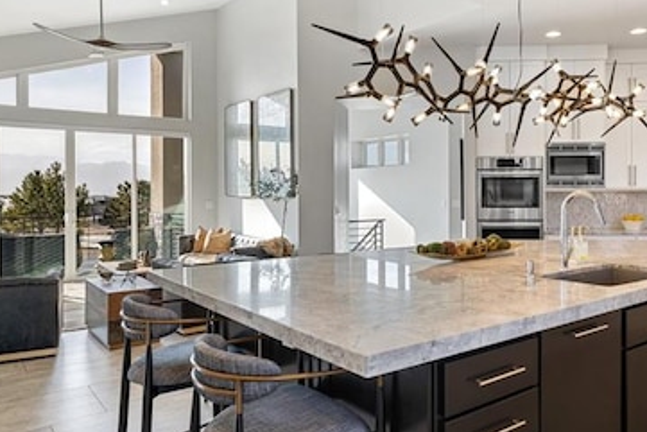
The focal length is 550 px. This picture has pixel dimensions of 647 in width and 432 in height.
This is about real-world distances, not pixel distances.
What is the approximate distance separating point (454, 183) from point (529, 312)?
3948 mm

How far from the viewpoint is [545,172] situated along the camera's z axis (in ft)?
18.7

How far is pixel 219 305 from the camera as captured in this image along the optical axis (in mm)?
2176

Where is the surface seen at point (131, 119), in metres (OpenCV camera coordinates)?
(-2.77, -1.43, 8.43)

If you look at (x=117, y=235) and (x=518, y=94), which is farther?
(x=117, y=235)

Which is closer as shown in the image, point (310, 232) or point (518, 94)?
point (518, 94)

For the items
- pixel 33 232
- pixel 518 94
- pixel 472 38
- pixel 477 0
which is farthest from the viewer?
pixel 33 232

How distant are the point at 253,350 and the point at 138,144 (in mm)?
6728

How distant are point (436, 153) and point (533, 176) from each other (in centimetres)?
303

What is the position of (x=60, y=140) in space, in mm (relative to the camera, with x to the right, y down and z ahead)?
(-3590, -1057, 8076)

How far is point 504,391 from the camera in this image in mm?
1778

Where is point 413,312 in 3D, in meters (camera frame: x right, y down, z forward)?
(0.32, 0.33, 1.91)

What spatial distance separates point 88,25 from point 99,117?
1251mm

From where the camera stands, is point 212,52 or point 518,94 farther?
point 212,52

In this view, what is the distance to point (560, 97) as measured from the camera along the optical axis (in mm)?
3360

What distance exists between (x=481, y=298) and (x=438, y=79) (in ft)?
13.5

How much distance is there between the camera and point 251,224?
7.84 meters

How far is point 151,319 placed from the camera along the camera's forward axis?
235cm

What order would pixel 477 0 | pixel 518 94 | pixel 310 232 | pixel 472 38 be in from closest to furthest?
pixel 518 94 < pixel 477 0 < pixel 472 38 < pixel 310 232

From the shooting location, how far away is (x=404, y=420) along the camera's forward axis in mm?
1734

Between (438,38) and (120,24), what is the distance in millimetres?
4848

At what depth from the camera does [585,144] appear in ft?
18.5

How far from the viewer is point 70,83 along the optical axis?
8.08 m
